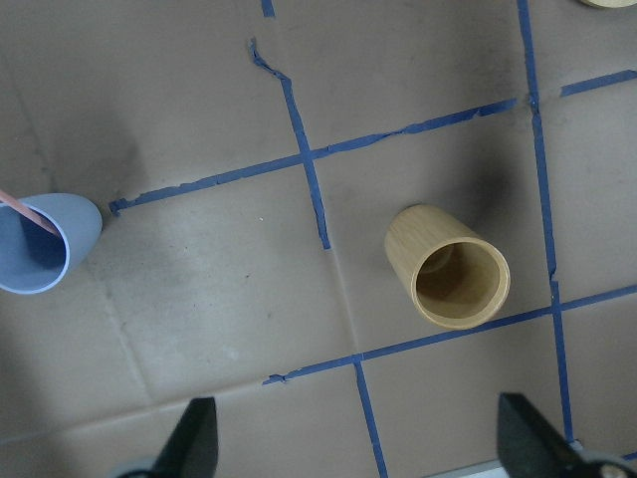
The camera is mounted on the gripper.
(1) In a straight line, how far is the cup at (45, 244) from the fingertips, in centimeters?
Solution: roughly 40.6 cm
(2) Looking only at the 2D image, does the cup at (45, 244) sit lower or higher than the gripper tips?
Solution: higher
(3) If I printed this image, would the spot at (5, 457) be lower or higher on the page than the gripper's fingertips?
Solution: lower
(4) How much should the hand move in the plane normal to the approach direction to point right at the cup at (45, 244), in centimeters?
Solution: 28.1 cm left / 2.6 cm up
